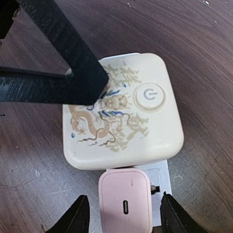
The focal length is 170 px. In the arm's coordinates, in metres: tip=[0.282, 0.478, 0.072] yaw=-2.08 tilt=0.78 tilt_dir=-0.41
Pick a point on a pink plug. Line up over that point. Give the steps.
Pink plug: at (124, 196)
Spot straight below the gripper: (124, 203)
Gap right in the picture ≈ 0.002 m
Gap up in the picture ≈ 0.007 m
Picture right, in the arm's axes = (cos(yaw), sin(yaw)) = (cos(-2.08), sin(-2.08)) = (-0.487, -0.873)
Picture up, in the arm's axes = (-sin(yaw), cos(yaw)) = (0.873, -0.487)
Move = gap right × picture right + gap up × picture up = 0.002 × (-0.487, -0.873) + 0.007 × (0.873, -0.487) = (0.005, -0.005) m
Goal = tip + move = (0.282, 0.478) + (0.005, -0.005) = (0.287, 0.473) m
Distance to move = √(0.005² + (-0.005)²) = 0.007 m
Lined up before moving (within 0.02 m)? 0.007 < 0.02, so yes
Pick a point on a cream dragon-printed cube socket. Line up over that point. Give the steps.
Cream dragon-printed cube socket: at (124, 116)
Spot straight below the gripper: (124, 203)
Gap right in the picture ≈ 0.006 m
Gap up in the picture ≈ 0.043 m
Picture right, in the arm's axes = (cos(yaw), sin(yaw)) = (cos(-2.08), sin(-2.08)) = (-0.487, -0.873)
Picture up, in the arm's axes = (-sin(yaw), cos(yaw)) = (0.873, -0.487)
Move = gap right × picture right + gap up × picture up = 0.006 × (-0.487, -0.873) + 0.043 × (0.873, -0.487) = (0.035, -0.026) m
Goal = tip + move = (0.282, 0.478) + (0.035, -0.026) = (0.317, 0.452) m
Distance to move = √(0.035² + (-0.026)²) = 0.044 m
Lined up before moving (within 0.02 m)? 0.044 ≥ 0.02, so no
